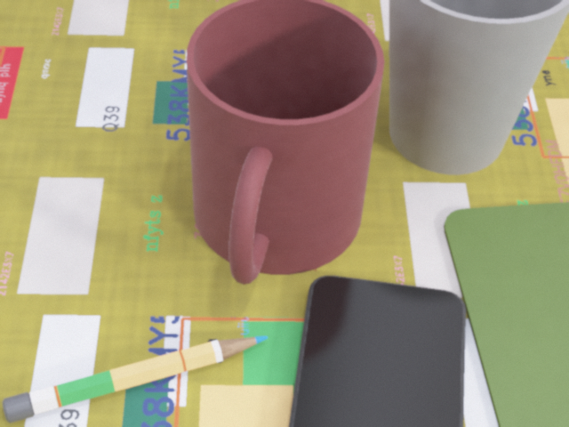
The distance from the camera to the mug @ (x=293, y=156) comes out to 41 cm.
The vector from the mug @ (x=293, y=156) to the pencil @ (x=123, y=377) has a length of 12 cm.
Comparing how far the pencil @ (x=123, y=377) and the spot at pixel (x=145, y=124) are from the camera, the nearer is the pencil @ (x=123, y=377).
Measured in 3D, the distance from the spot at pixel (x=381, y=62) to the spot at pixel (x=485, y=76) is 6 cm.
The depth of the spot at pixel (x=350, y=2) is 61 cm.
